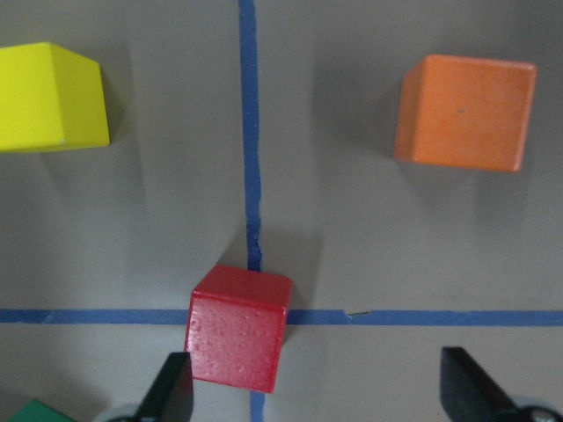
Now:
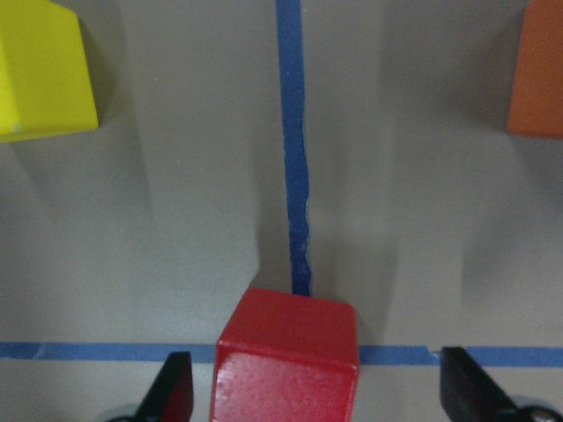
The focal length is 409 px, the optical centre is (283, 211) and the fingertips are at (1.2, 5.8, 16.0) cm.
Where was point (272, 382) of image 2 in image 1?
[228, 320]
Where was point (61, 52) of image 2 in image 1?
[88, 91]
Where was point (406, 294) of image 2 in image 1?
[329, 272]
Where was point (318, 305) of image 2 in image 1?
[265, 276]
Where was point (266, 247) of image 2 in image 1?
[229, 235]
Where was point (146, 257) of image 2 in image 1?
[139, 241]
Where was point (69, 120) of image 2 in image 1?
[89, 139]
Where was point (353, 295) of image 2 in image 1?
[291, 272]
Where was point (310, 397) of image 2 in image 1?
[254, 330]
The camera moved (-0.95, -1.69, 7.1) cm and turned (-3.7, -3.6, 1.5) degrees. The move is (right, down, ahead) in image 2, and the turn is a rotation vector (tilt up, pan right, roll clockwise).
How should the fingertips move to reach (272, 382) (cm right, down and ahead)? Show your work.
In image 1: (228, 320)
Lens distortion: small
With the camera's turn undone = (228, 320) rotated by (3.7, 3.6, -1.5) degrees = (257, 293)
Disparity in y = 293 - 382 = -89 px
Pixels from centre = 293 - 211 = 82 px
Depth = (focal length * move down - pixels from centre * move ahead) / disparity = (409 * (-1.69) - 82 * 7.1) / (-89) = (-691.21 - 582.2) / (-89) = -1273.41 / (-89) = 14.3 cm
Right of the camera = (x - centre x) * depth / focal length = (272 - 283) * 14.3 / 409 = -0.4 cm
Down from the camera = (y - centre y) * depth / focal length = (382 - 211) * 14.3 / 409 = 6.0 cm
From the fingertips = (right, down, depth) - fingertips = (-0.4, 6.0, 14.3) - (1.2, 5.8, 16.0) = (-1.6, 0.2, -1.7) cm
Would closing now pinch that exact spot? yes
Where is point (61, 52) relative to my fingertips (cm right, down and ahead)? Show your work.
In image 1: (88, 91)
Lens distortion: small
With the camera's turn undone = (88, 91) rotated by (3.7, 3.6, -1.5) degrees = (112, 70)
Disparity in x = 112 - 61 = 51 px
Pixels from centre = 112 - 283 = -171 px
Depth = (focal length * move right - pixels from centre * move ahead) / disparity = (409 * (-0.95) - (-171) * 7.1) / 51 = (-388.55 - (-1214.1)) / 51 = 825.55 / 51 = 16.2 cm
Right of the camera = (x - centre x) * depth / focal length = (61 - 283) * 16.2 / 409 = -8.8 cm
Down from the camera = (y - centre y) * depth / focal length = (52 - 211) * 16.2 / 409 = -6.3 cm
From the fingertips = (right, down, depth) - fingertips = (-8.8, -6.3, 16.2) - (1.2, 5.8, 16.0) = (-10.0, -12.1, 0.2) cm
Would closing now pinch that exact spot? no
